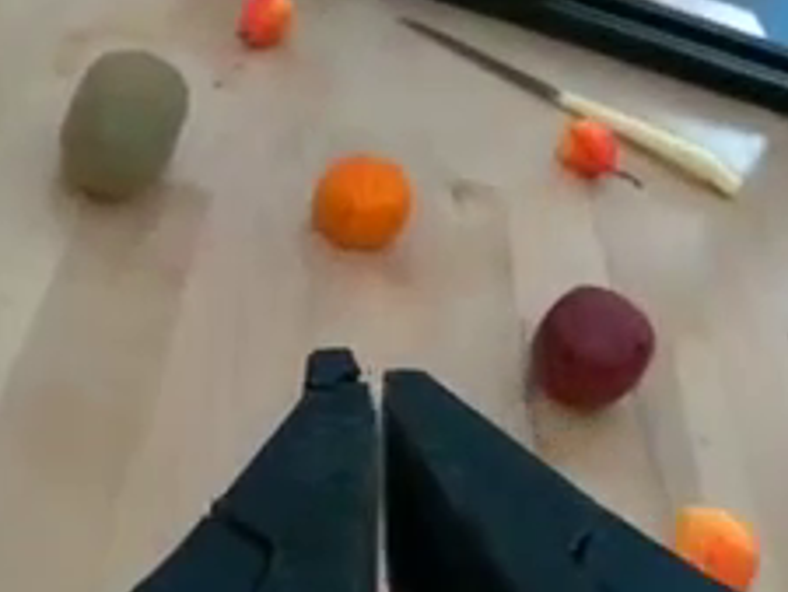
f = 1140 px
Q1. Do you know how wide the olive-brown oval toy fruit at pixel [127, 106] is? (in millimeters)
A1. About 43 millimetres

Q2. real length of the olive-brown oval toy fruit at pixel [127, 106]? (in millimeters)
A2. About 65 millimetres

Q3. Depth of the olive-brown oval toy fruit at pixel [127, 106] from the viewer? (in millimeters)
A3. About 455 millimetres

